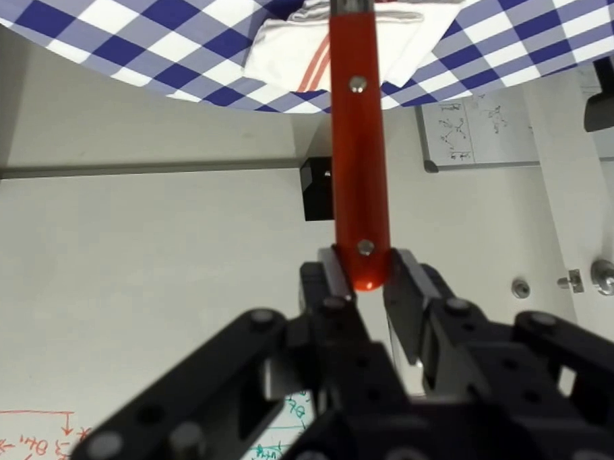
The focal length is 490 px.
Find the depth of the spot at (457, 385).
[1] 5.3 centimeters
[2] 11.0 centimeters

2

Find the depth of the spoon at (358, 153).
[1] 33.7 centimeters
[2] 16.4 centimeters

2

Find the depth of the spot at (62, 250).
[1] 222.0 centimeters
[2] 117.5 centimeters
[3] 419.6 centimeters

2

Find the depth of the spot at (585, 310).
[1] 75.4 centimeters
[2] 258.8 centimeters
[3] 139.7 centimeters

3

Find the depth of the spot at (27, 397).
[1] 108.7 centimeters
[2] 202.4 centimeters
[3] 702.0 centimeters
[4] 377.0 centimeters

1

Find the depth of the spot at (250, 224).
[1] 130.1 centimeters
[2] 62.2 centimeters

1

